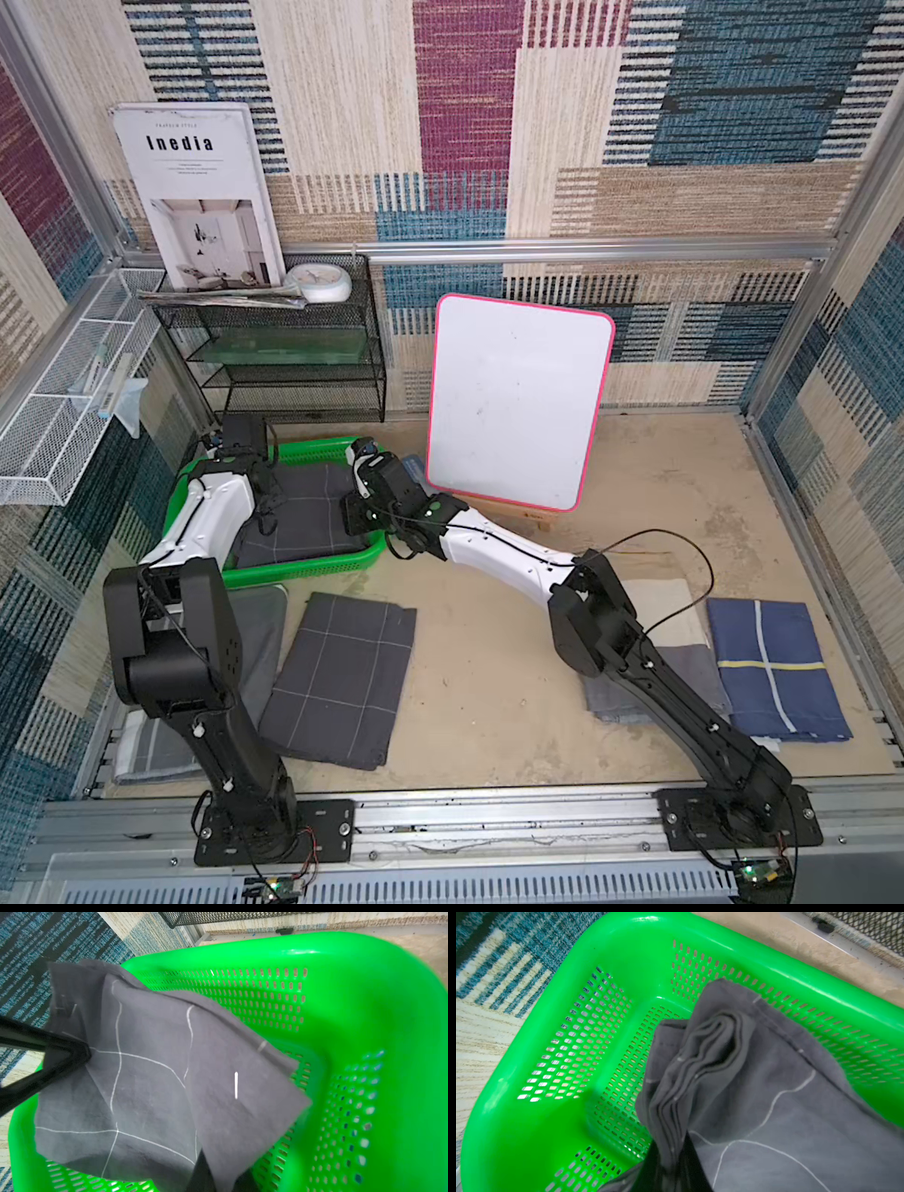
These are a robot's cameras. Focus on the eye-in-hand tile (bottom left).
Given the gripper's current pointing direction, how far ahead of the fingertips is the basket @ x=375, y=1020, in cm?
~3.9 cm
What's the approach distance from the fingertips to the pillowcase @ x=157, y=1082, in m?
~0.036 m
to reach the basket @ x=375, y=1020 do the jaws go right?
yes
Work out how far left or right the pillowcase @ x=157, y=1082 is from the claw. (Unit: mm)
left by 50 mm
